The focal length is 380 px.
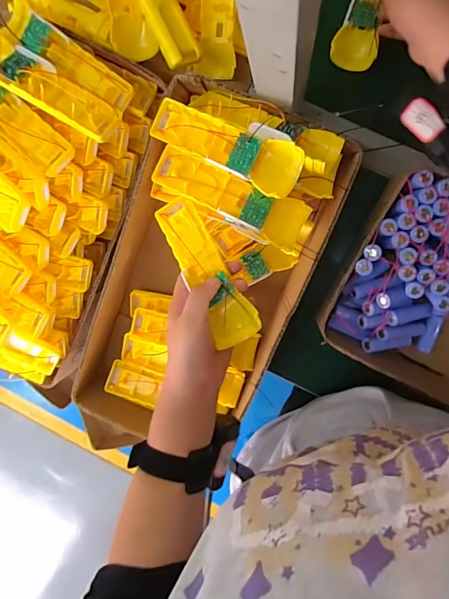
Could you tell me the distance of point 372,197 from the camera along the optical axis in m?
0.48

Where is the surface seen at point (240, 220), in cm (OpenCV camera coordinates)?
(1.6, -8.2, 37.8)

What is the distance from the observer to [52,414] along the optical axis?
1.50 metres

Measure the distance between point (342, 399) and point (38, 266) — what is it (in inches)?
15.12

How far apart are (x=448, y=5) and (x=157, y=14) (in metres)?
0.28

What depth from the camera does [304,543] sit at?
20.9cm

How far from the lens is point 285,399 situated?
0.67 m

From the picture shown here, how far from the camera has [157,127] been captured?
0.39 m

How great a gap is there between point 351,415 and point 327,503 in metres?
0.21

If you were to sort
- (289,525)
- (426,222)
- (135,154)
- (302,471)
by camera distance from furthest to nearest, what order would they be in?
1. (135,154)
2. (426,222)
3. (302,471)
4. (289,525)

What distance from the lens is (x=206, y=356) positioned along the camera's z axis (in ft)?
1.15

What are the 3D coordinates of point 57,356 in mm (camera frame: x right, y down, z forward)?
(-209, 68, 484)

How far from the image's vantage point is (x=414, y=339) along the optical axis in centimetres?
48.7

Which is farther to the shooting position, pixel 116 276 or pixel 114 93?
pixel 116 276

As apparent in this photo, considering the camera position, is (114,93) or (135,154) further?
(135,154)

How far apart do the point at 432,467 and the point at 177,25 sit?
45.3 centimetres

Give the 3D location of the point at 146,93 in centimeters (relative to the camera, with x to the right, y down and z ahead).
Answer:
(-9.0, -23.8, 41.7)

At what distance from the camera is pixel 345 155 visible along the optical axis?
392 mm

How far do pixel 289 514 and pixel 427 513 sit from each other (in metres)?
0.07

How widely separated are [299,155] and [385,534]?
11.52 inches

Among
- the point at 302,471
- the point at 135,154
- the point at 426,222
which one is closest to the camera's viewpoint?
the point at 302,471

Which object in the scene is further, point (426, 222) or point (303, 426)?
point (303, 426)

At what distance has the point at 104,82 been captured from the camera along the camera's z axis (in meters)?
0.39
